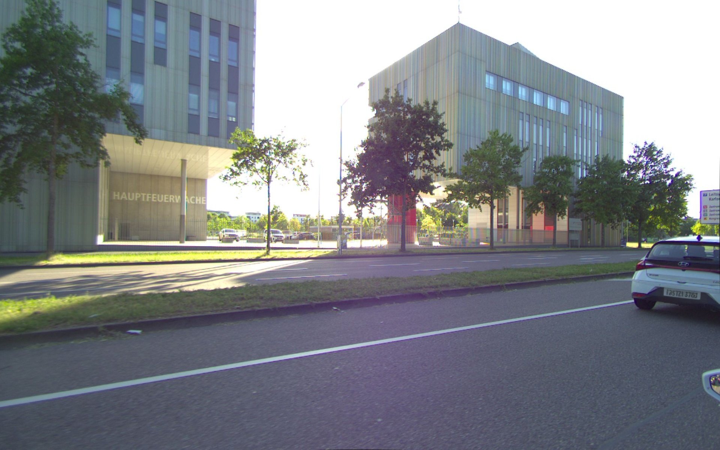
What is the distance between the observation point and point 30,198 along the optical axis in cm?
2117

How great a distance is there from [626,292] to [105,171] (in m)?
38.2

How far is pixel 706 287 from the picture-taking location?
5598 mm

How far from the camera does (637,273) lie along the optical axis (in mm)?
6364

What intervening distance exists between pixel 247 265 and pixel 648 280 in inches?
504

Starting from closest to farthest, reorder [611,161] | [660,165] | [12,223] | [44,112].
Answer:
[44,112]
[12,223]
[660,165]
[611,161]

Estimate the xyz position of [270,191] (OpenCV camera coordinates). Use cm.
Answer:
(-544, -207, 2177)

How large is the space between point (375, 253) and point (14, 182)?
18.7 m

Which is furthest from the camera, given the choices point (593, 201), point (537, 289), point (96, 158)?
point (593, 201)

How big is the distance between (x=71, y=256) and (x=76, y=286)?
11.1 m

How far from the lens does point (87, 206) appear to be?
22.5 meters

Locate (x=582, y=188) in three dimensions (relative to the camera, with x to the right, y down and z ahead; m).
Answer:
(25.57, -4.42, 43.05)

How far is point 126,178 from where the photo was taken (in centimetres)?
3892

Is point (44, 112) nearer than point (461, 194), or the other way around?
point (44, 112)

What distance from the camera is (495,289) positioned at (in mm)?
8751

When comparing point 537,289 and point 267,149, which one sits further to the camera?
point 267,149

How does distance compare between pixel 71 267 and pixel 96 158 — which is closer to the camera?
pixel 71 267

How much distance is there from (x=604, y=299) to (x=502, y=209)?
1728 inches

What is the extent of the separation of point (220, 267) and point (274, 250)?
10.3 meters

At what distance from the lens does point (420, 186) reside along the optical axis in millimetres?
30256

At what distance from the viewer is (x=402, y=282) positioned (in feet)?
26.1

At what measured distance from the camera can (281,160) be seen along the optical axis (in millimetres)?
22379

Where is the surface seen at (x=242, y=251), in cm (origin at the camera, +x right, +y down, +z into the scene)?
(-756, 140, 2310)
